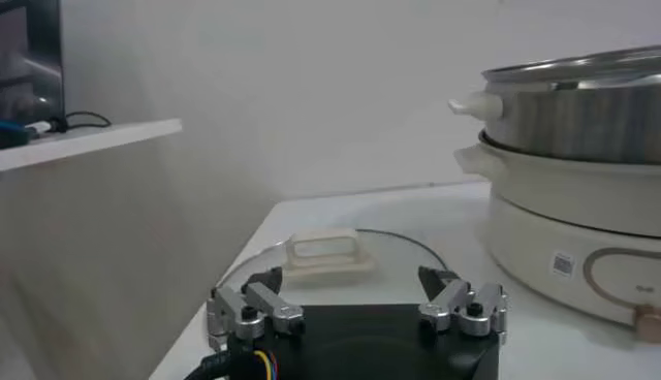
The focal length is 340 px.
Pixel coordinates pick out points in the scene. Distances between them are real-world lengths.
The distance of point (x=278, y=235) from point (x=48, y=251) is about 72 centimetres.
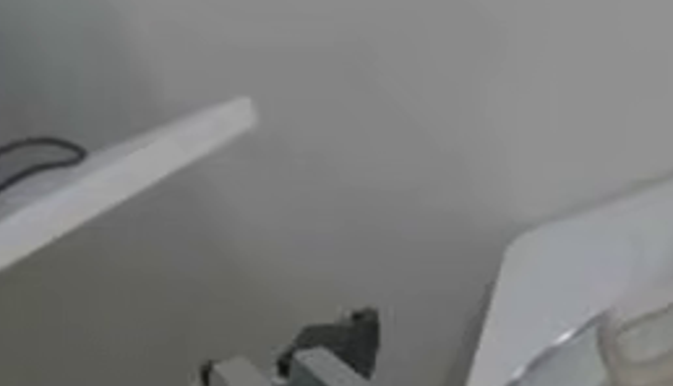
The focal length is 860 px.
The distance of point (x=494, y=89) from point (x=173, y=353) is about 41 centimetres.
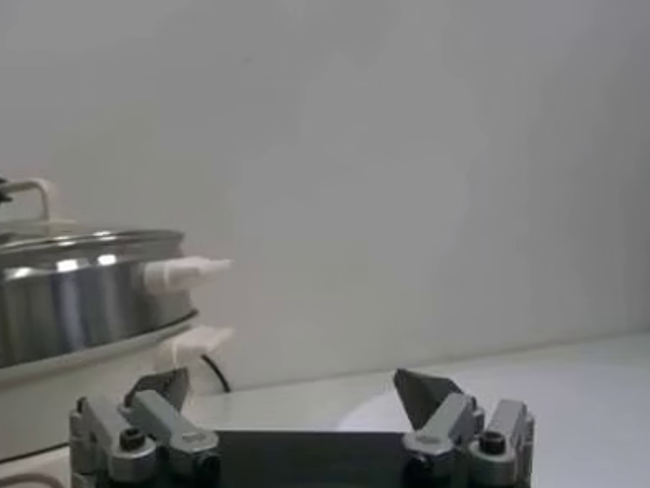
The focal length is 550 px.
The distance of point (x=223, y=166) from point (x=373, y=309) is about 29 centimetres.
